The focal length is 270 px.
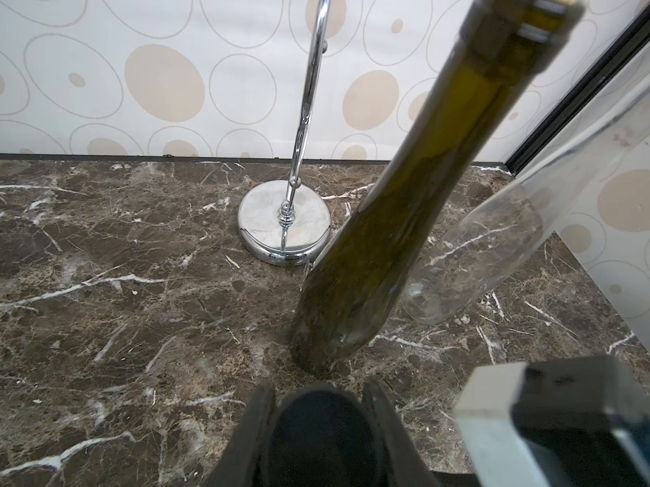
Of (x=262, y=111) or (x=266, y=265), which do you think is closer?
(x=266, y=265)

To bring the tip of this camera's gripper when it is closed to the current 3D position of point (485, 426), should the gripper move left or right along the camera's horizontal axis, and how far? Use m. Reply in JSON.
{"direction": "right", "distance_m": 0.055}

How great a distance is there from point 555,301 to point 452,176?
1.619 ft

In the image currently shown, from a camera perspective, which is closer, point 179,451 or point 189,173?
point 179,451

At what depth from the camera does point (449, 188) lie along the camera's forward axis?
0.121 m

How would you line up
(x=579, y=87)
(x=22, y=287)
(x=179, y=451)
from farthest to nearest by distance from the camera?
(x=579, y=87) > (x=22, y=287) > (x=179, y=451)

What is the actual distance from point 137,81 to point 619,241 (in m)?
0.867

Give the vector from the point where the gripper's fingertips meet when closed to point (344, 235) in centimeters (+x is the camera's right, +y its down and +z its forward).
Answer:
(1.5, -5.4, 7.3)

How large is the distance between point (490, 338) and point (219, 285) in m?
0.385

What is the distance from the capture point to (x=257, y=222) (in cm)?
39.3

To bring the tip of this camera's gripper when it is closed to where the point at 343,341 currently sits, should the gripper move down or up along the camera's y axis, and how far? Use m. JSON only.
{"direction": "down", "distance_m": 0.022}

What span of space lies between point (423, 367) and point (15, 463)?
41.6 centimetres

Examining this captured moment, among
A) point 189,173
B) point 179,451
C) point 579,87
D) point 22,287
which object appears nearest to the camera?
point 179,451

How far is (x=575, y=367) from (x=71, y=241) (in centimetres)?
47.7

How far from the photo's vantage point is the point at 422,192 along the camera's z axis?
4.79 inches

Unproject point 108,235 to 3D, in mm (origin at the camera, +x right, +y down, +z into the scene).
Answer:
(-288, -9, 353)

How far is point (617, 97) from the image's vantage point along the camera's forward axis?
0.526 metres

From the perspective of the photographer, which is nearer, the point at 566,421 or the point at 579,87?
the point at 566,421

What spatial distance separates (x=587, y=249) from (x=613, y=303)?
104 mm

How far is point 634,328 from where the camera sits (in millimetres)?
523

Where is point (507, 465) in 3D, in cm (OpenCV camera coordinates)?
(5.7, 6.5, 8.8)

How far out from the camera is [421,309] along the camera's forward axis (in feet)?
1.307

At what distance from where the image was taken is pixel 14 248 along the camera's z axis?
0.318m

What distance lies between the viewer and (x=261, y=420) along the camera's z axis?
0.073m

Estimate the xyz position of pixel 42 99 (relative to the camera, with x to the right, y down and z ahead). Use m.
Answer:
(-0.396, -0.190, 0.367)

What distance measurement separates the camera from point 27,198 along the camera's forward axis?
355 mm

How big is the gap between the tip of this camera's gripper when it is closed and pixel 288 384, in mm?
240
